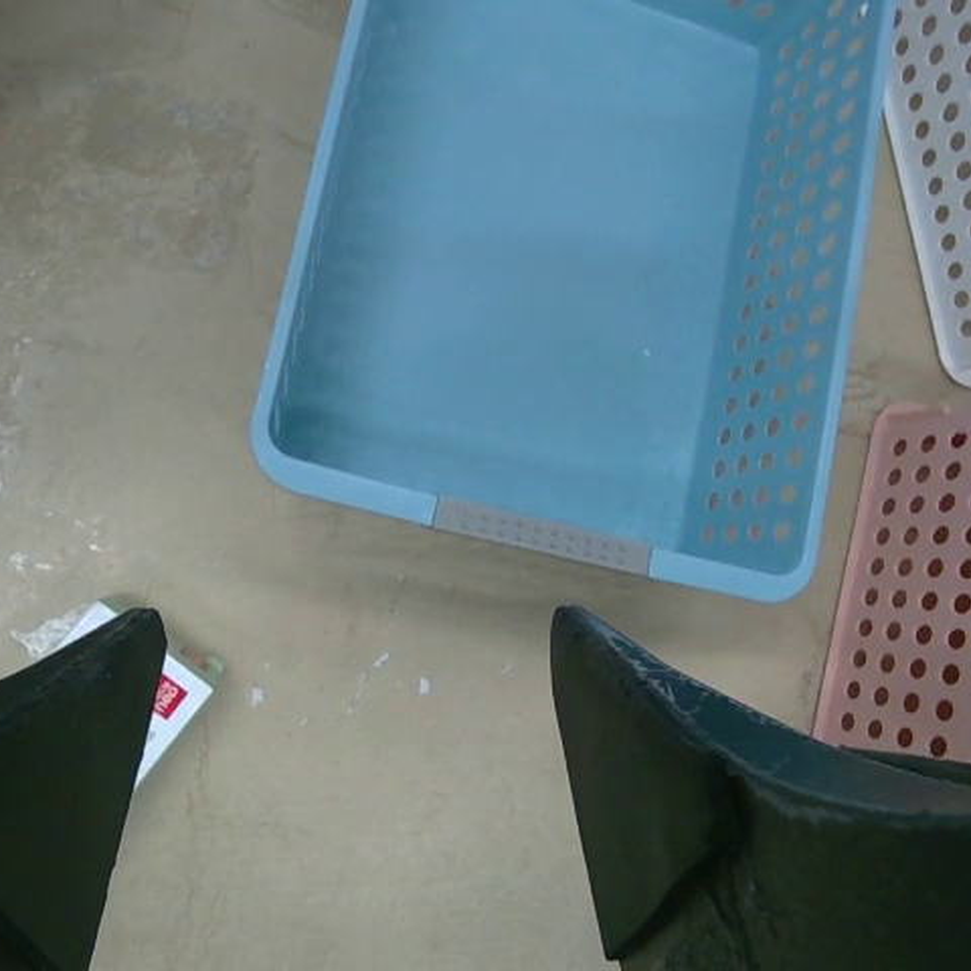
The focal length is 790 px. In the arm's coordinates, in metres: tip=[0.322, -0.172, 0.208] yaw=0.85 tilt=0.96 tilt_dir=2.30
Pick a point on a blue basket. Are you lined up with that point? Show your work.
Blue basket: at (565, 318)
Going straight down, the gripper lands at: (296, 605)
Gap right in the picture ≈ 0.123 m
Gap up in the picture ≈ 0.132 m
Picture right, in the arm's axes = (cos(yaw), sin(yaw)) = (cos(0.85), sin(0.85)) = (0.660, 0.751)
Picture up, in the arm's axes = (-sin(yaw), cos(yaw)) = (-0.751, 0.660)
Move = gap right × picture right + gap up × picture up = 0.123 × (0.660, 0.751) + 0.132 × (-0.751, 0.660) = (-0.018, 0.179) m
Goal = tip + move = (0.322, -0.172) + (-0.018, 0.179) = (0.304, 0.007) m
Length of the move = √((-0.018)² + 0.179²) = 0.180 m
Lined up (within 0.02 m)? 0.180 ≥ 0.02, so no
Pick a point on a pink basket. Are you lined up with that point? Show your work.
Pink basket: at (929, 668)
Going straight down, the gripper lands at: (296, 605)
Gap right in the picture ≈ 0.260 m
Gap up in the picture ≈ -0.027 m
Picture right, in the arm's axes = (cos(yaw), sin(yaw)) = (cos(0.85), sin(0.85)) = (0.660, 0.751)
Picture up, in the arm's axes = (-sin(yaw), cos(yaw)) = (-0.751, 0.660)
Move = gap right × picture right + gap up × picture up = 0.260 × (0.660, 0.751) + (-0.027) × (-0.751, 0.660) = (0.192, 0.177) m
Goal = tip + move = (0.322, -0.172) + (0.192, 0.177) = (0.514, 0.005) m
Length of the move = √(0.192² + 0.177²) = 0.261 m
Lined up (within 0.02 m)? 0.261 ≥ 0.02, so no
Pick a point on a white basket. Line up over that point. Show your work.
White basket: at (961, 85)
Going straight down, the gripper lands at: (296, 605)
Gap right in the picture ≈ 0.308 m
Gap up in the picture ≈ 0.244 m
Picture right, in the arm's axes = (cos(yaw), sin(yaw)) = (cos(0.85), sin(0.85)) = (0.660, 0.751)
Picture up, in the arm's axes = (-sin(yaw), cos(yaw)) = (-0.751, 0.660)
Move = gap right × picture right + gap up × picture up = 0.308 × (0.660, 0.751) + 0.244 × (-0.751, 0.660) = (0.020, 0.392) m
Goal = tip + move = (0.322, -0.172) + (0.020, 0.392) = (0.342, 0.220) m
Length of the move = √(0.020² + 0.392²) = 0.393 m
Already lined up (within 0.02 m)? 0.393 ≥ 0.02, so no
